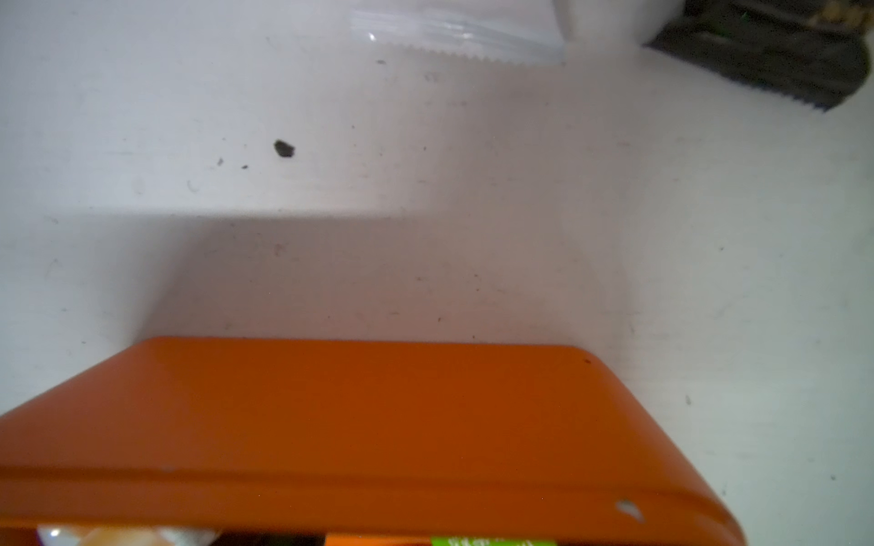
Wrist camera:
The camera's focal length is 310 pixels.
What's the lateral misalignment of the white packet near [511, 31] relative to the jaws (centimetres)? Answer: 1.9 cm to the right
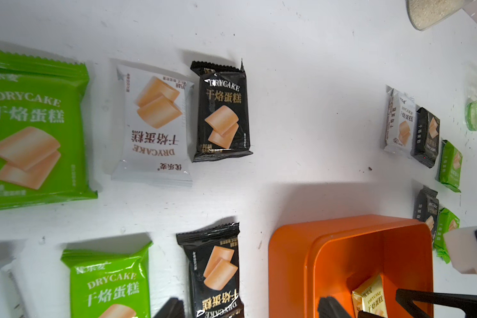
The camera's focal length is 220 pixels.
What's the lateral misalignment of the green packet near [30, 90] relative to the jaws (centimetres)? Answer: 12.7 cm to the left
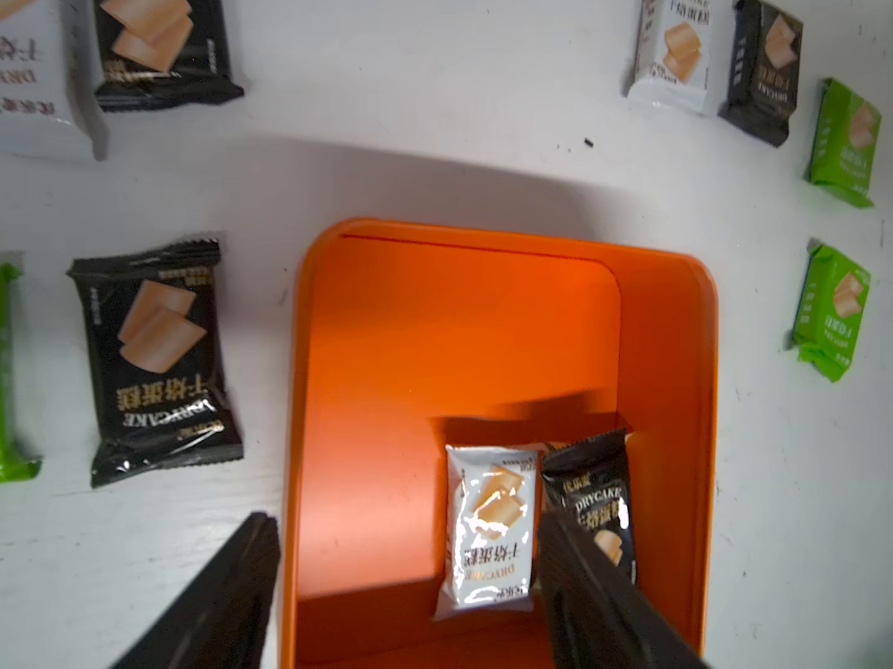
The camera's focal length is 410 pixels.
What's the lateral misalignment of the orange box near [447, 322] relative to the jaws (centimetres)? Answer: 1.8 cm to the right
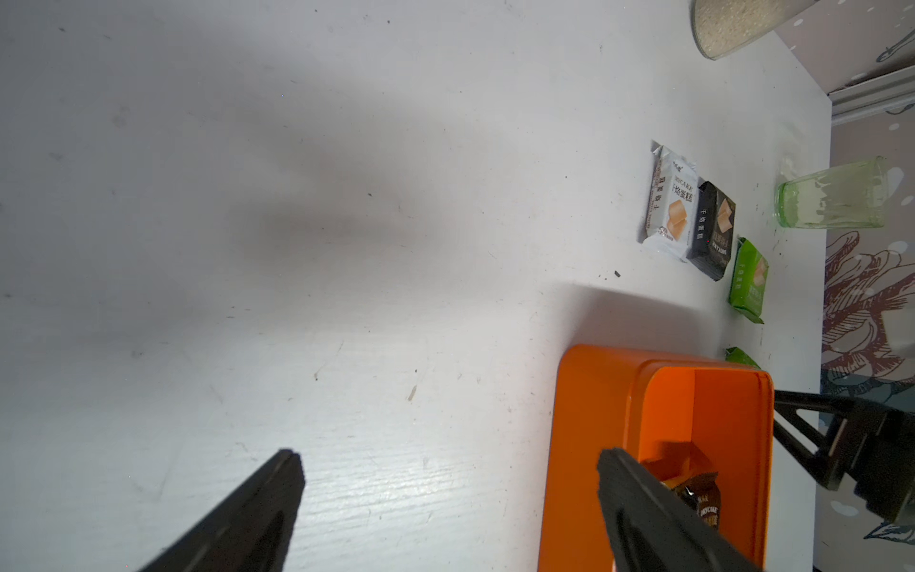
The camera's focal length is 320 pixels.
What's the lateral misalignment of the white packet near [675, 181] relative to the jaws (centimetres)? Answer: 19.0 cm to the right
